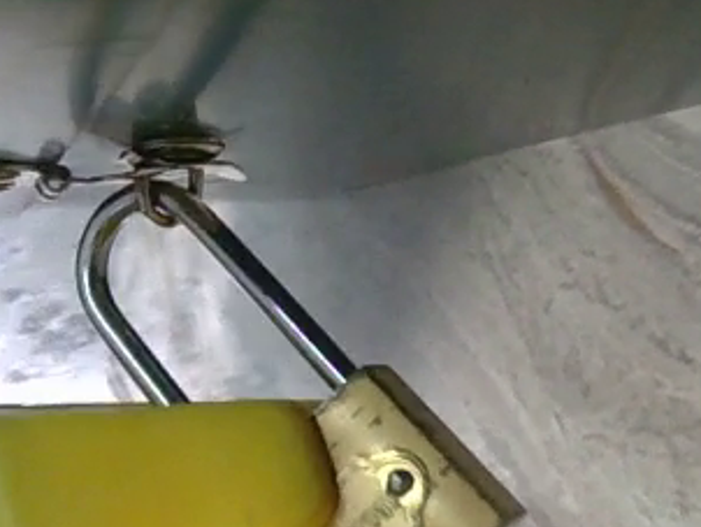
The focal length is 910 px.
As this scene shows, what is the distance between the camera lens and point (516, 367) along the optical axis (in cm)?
15.5

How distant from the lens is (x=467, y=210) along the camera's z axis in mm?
168

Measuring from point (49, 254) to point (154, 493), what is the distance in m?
0.55

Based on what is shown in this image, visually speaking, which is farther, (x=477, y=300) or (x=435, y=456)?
(x=477, y=300)

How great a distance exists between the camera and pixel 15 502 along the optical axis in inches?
3.98

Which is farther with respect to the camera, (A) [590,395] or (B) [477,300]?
(B) [477,300]

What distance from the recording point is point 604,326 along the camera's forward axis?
130 mm

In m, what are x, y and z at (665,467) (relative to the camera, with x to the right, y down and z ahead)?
(0.043, 0.028, 0.119)

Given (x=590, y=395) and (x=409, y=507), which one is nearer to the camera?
(x=409, y=507)

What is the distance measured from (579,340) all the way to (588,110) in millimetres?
38

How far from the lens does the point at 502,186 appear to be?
15.5 centimetres

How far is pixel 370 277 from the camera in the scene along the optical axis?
0.21 metres

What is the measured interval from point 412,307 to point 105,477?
98 millimetres

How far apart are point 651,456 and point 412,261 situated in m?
0.08

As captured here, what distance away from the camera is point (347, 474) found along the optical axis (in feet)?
0.35

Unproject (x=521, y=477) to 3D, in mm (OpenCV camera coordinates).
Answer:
(30, 37, 155)

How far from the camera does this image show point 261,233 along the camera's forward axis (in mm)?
293

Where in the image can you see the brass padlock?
(395, 507)

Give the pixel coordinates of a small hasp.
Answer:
(175, 152)
